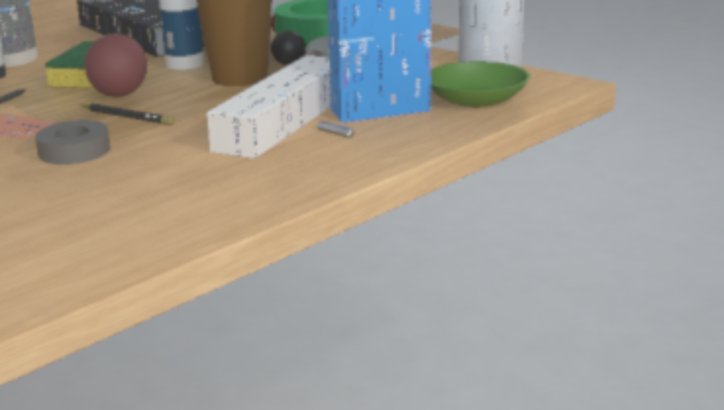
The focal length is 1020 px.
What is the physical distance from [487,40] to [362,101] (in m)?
0.178

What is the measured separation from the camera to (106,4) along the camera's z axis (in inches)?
52.14

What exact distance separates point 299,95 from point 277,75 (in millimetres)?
51

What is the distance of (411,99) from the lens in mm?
988

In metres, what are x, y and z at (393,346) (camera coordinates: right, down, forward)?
(0.058, 0.272, 2.009)

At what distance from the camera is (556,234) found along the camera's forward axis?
8.049ft

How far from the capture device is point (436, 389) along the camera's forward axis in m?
1.876

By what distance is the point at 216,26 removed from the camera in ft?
3.480

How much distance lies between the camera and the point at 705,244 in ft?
7.866

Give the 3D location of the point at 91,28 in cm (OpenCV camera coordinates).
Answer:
(-36.5, -23.9, 134.8)

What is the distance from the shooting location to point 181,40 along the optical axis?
1.145 m

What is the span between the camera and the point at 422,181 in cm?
88.0
